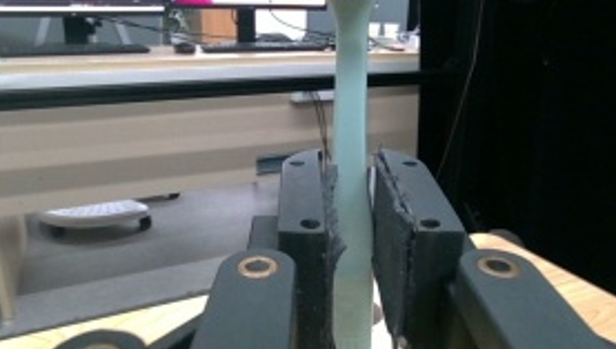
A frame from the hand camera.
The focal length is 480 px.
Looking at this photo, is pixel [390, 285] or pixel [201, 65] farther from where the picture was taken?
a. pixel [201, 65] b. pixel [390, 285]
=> a
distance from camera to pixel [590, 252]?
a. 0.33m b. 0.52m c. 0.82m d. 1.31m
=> d
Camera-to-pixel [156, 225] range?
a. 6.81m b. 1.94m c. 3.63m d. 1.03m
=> b
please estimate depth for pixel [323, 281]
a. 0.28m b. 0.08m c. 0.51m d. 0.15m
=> b
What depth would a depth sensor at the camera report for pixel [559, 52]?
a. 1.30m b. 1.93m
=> a
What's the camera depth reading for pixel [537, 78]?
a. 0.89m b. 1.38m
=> b
